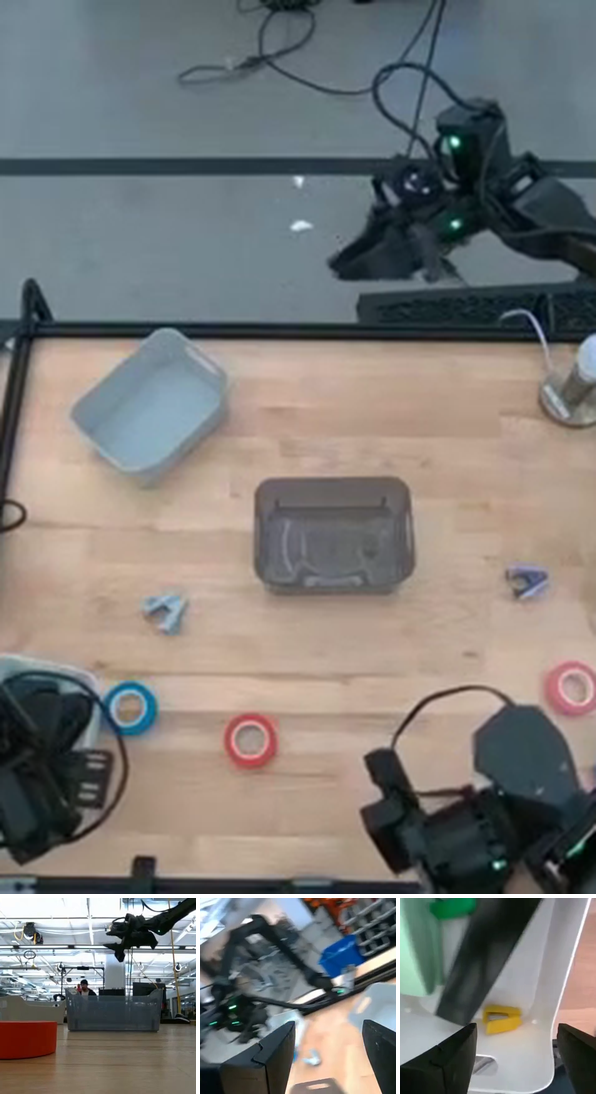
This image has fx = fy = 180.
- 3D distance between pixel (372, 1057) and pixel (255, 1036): 60 centimetres
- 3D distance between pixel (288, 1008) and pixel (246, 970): 322 centimetres
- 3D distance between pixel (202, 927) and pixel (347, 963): 344 centimetres
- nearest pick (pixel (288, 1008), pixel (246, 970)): Pixel (288, 1008)
